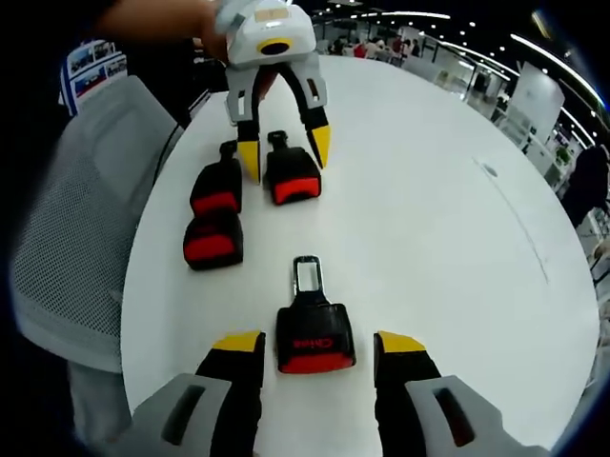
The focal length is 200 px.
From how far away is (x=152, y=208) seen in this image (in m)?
0.210

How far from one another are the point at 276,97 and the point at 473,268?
1.725 ft

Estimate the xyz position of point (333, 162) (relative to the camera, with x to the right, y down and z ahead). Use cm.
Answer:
(2.9, -10.2, 26.2)

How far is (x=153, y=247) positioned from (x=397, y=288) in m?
0.263

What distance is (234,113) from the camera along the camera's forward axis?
16.5 cm

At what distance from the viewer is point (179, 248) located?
0.183 metres

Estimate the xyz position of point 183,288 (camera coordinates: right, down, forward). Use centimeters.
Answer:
(-12.2, 4.8, 16.1)

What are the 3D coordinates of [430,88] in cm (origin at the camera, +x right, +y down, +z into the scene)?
(55.8, -70.1, 63.1)

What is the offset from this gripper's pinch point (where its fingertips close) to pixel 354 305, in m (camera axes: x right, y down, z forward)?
(0.032, -0.004, 0.037)

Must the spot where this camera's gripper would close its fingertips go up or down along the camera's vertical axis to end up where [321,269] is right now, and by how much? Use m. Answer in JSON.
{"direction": "up", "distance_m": 0.033}

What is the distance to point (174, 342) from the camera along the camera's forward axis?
0.132 meters

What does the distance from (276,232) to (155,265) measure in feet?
0.463

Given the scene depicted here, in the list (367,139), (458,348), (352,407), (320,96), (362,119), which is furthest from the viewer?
(362,119)

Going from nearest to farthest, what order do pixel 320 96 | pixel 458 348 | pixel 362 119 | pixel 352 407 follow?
pixel 352 407
pixel 458 348
pixel 320 96
pixel 362 119

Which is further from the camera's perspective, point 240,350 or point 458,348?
point 458,348

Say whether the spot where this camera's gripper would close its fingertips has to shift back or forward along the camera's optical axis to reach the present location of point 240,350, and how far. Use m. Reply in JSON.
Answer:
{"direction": "back", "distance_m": 0.044}

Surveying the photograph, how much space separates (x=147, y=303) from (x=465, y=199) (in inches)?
17.20

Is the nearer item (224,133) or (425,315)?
(425,315)

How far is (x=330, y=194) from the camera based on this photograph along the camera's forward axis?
0.749ft

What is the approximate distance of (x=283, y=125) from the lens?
31.9 cm

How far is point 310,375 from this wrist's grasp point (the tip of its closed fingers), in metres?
0.046

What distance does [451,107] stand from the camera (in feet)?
1.779

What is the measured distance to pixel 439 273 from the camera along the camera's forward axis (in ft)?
0.588

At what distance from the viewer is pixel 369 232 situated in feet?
0.664

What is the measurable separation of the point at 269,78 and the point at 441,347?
0.336 metres

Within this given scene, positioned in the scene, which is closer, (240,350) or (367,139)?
(240,350)

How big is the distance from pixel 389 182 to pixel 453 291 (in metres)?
0.158
